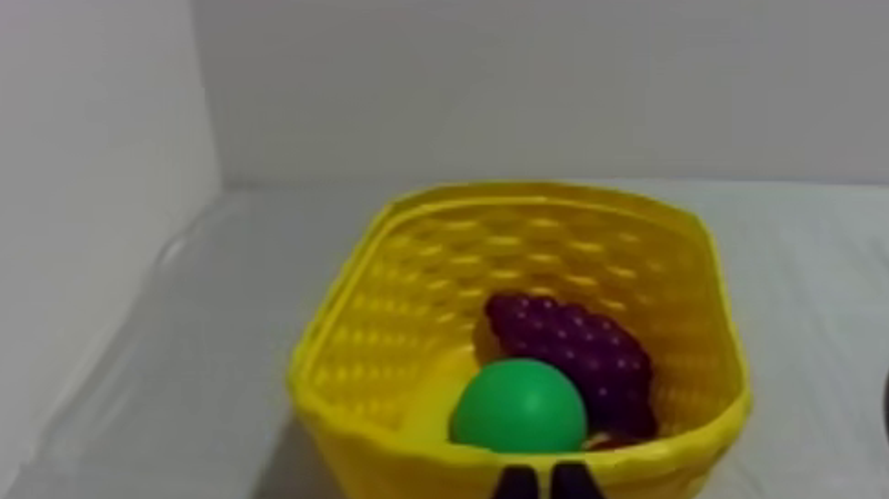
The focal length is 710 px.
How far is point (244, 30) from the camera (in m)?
0.672
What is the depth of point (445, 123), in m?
0.718
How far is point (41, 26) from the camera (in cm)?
41.5
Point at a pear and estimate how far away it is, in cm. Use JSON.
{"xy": [518, 408], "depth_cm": 34.7}
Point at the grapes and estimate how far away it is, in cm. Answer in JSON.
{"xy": [575, 351], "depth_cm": 41.2}
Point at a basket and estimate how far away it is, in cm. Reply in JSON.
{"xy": [392, 494], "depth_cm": 27.7}
